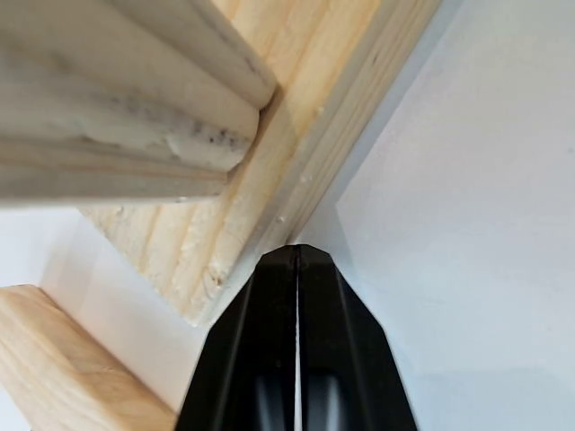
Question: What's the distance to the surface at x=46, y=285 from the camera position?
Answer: 17.3 centimetres.

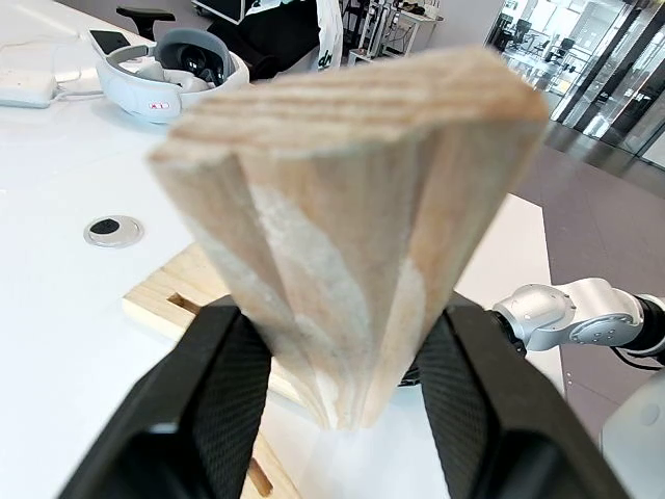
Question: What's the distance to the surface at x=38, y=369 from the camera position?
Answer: 25.5 centimetres.

